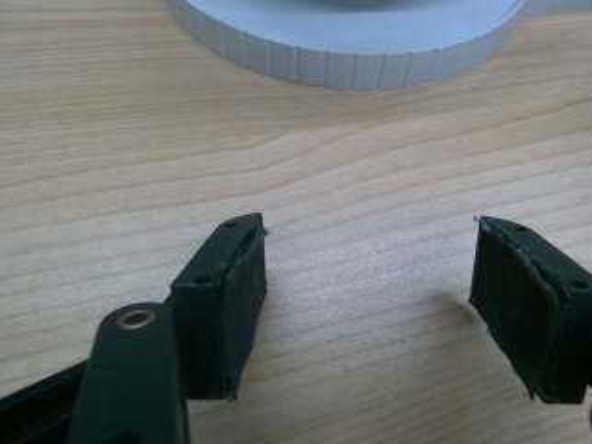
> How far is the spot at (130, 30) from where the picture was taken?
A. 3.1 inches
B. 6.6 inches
B
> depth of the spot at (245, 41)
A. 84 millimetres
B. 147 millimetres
B
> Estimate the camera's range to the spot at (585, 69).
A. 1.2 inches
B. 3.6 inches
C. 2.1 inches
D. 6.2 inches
D
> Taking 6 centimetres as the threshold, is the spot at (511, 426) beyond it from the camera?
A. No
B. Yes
B
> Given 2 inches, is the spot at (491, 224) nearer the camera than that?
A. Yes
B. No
B
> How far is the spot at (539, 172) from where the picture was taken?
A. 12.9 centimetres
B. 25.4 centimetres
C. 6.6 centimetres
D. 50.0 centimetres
A
